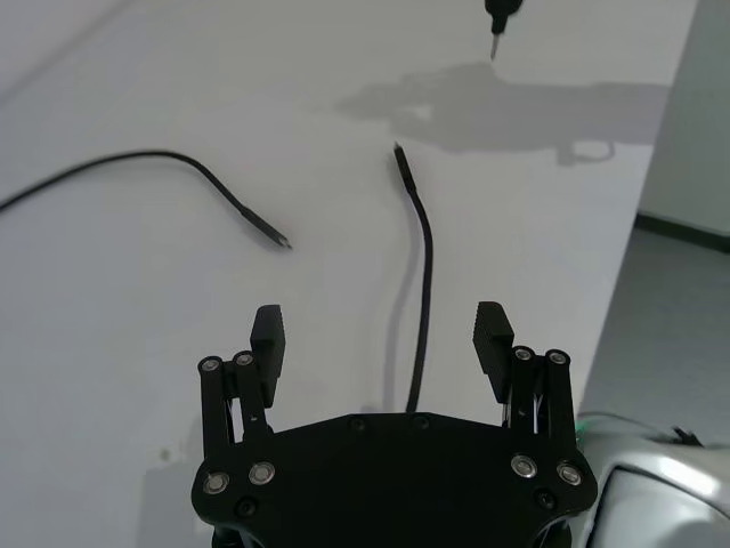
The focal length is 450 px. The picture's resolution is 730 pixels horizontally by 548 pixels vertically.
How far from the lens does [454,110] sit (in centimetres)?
33.4

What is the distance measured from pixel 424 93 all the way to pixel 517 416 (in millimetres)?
283

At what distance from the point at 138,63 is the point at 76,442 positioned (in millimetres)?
327

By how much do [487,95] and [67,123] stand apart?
33.2cm

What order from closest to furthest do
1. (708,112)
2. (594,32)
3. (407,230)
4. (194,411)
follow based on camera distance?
(194,411)
(407,230)
(594,32)
(708,112)

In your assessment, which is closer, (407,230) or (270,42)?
(407,230)

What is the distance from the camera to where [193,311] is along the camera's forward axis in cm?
25.5

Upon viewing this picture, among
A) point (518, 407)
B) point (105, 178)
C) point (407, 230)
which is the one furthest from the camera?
point (105, 178)

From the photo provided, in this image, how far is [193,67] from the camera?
0.387 meters

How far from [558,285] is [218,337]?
0.642 feet

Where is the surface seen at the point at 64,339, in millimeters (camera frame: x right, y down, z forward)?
(-168, 36, 249)

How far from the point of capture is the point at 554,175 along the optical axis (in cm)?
29.9

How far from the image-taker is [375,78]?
1.196 feet

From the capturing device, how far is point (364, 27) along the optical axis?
41.0cm

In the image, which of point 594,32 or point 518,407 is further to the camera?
point 594,32

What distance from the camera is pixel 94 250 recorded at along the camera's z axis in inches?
11.16

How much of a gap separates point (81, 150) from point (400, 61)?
0.263 m

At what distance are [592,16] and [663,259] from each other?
102.8 cm

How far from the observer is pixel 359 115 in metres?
0.337

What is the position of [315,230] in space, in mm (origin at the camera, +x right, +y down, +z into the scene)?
(-30, -29, 282)

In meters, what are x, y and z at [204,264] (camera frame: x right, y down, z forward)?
(-0.096, -0.007, 0.272)

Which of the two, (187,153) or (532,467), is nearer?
(532,467)

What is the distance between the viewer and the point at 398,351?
0.791 ft
